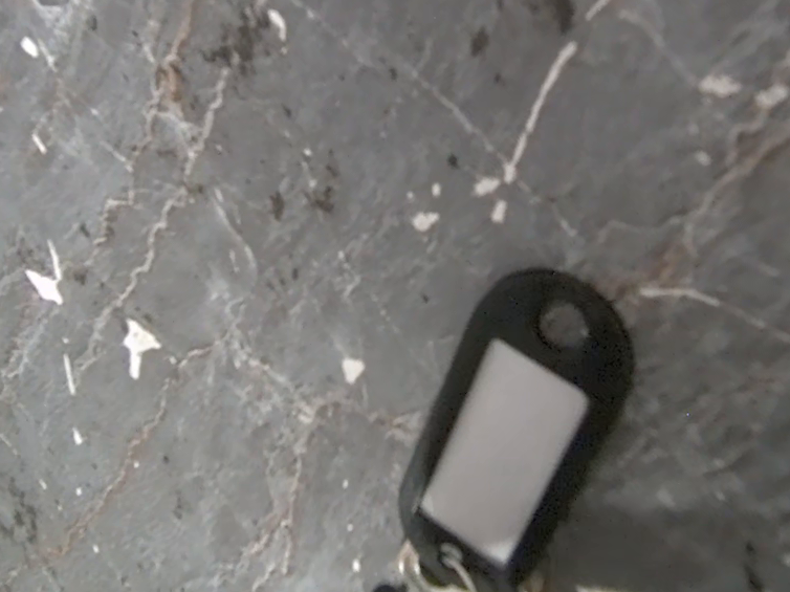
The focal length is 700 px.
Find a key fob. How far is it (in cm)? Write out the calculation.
Position in the image: (535, 388)
Opposite edges: (450, 585), (581, 281)
Size in pixels = sqrt((581 - 450)^2 + (585 - 281)^2) = 331 px
Physical size: about 4.6 cm
Depth = focal length * physical size / size in pixels = 700 * 4.6 / 331 = 9.7 cm
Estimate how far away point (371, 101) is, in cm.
9.4
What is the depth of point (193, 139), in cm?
10.9
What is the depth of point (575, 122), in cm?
8.3
